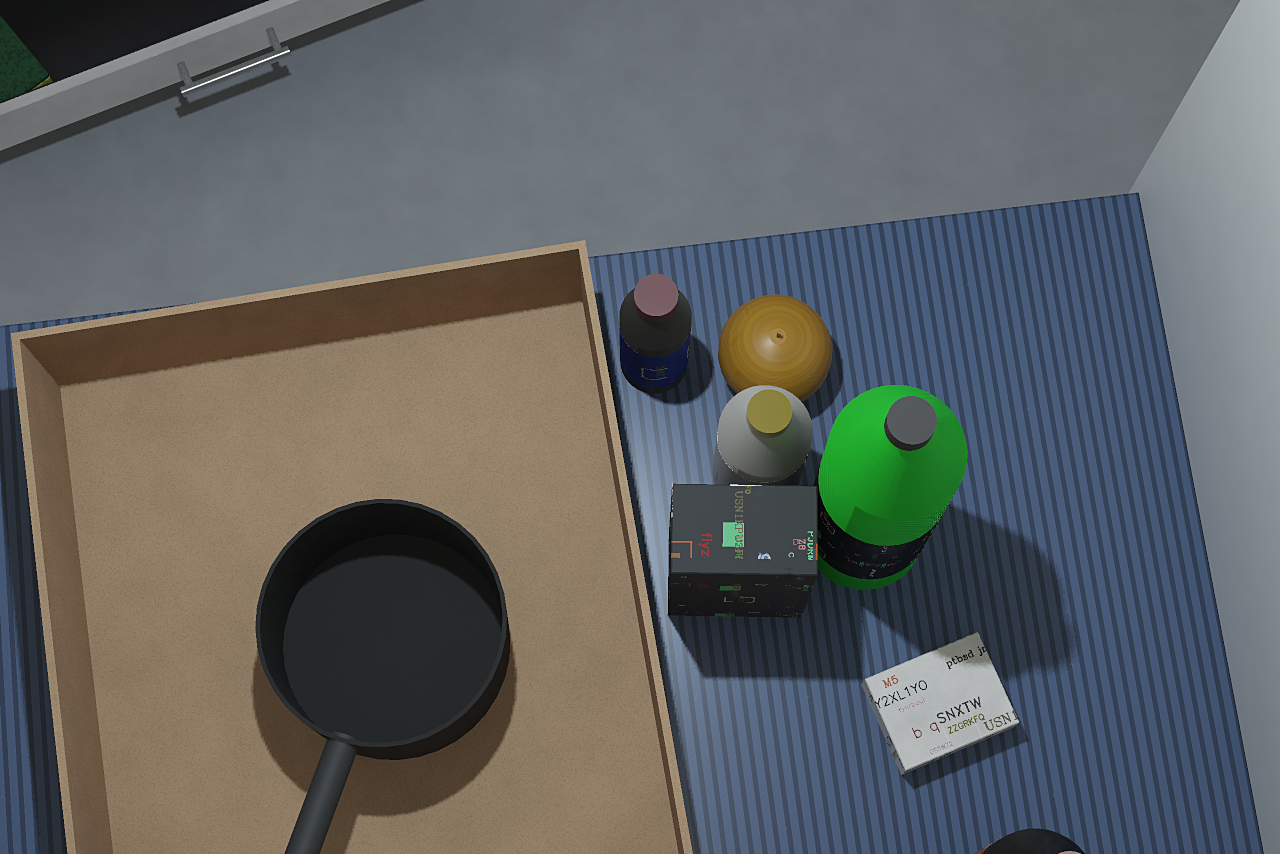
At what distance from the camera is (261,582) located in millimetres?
1687

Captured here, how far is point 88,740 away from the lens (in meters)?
1.62

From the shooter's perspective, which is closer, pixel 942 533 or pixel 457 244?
pixel 942 533

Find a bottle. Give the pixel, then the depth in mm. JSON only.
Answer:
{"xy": [654, 335], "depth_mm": 1606}

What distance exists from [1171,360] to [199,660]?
741 millimetres

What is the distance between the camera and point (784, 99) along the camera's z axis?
2529mm

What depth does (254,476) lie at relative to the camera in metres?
1.71

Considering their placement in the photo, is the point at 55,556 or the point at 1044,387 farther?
the point at 1044,387

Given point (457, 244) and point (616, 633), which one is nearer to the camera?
point (616, 633)

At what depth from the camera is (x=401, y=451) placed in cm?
171.2

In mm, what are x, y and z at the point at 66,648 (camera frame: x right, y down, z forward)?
(-390, 151, 1596)

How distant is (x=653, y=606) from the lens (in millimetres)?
1686

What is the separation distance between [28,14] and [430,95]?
0.42 meters

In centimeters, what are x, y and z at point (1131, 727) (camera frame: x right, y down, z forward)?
(34.9, 21.3, 166.5)

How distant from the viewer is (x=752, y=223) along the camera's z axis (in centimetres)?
249.3

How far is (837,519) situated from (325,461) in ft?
1.32

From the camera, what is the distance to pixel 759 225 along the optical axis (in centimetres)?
249.3

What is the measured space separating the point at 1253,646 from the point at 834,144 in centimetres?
103.7
